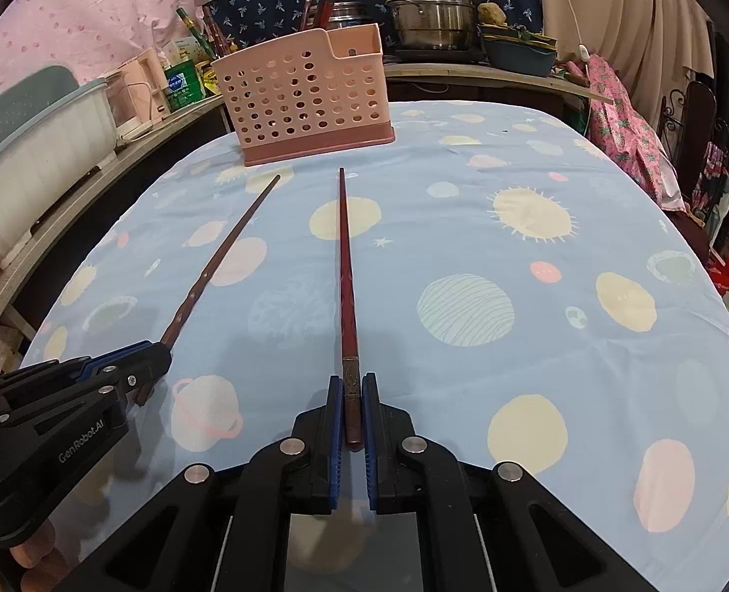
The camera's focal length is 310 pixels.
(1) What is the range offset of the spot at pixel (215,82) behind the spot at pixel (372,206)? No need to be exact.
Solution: About 25 inches.
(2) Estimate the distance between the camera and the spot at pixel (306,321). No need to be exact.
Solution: About 6 inches.
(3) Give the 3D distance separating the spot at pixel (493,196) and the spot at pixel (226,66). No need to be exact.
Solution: About 12 inches.
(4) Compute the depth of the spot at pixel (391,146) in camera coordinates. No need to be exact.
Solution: About 12 inches.
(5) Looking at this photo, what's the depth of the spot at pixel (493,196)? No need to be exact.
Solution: About 8 inches.
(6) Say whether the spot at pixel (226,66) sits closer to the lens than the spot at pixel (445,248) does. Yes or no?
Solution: No.
